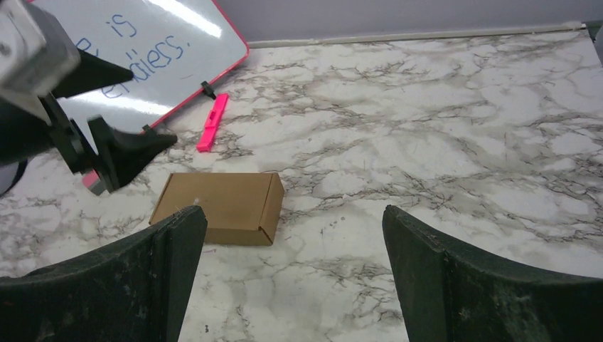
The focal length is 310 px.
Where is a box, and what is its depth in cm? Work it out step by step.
Position in the image: (239, 197)
Opposite edges: (216, 173), (216, 243)
Span in the image = 243 − 173 = 70 px
True span ≈ 10.4 cm
Depth = focal length × true span / span in the image = 310 × 10.4 / 70 = 46.1 cm
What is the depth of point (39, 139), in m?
0.24
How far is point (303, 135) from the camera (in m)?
0.55
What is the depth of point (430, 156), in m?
0.47
